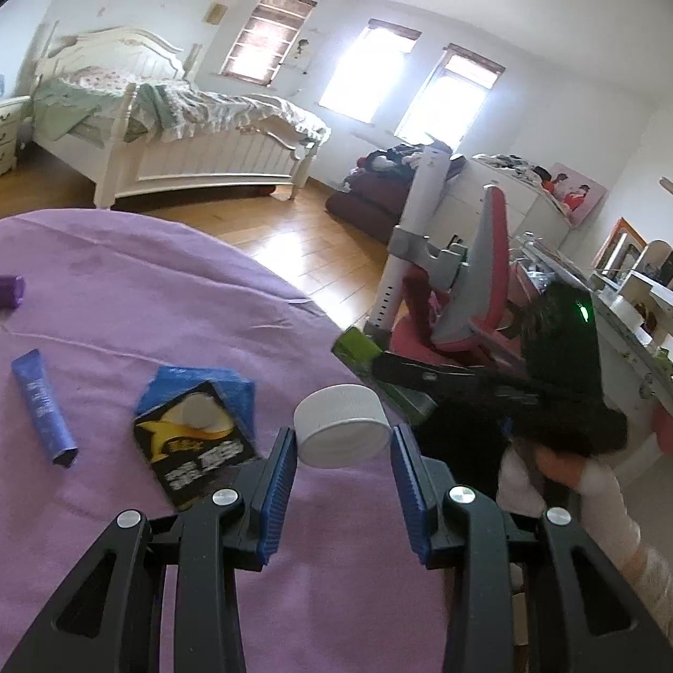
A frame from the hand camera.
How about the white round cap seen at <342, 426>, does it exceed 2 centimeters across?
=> yes
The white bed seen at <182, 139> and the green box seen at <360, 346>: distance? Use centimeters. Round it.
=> 172
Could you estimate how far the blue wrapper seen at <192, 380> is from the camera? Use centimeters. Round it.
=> 18
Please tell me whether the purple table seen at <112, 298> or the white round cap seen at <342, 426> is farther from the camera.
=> purple table
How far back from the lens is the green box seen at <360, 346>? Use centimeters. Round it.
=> 18
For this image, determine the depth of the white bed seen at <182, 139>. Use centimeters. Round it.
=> 123
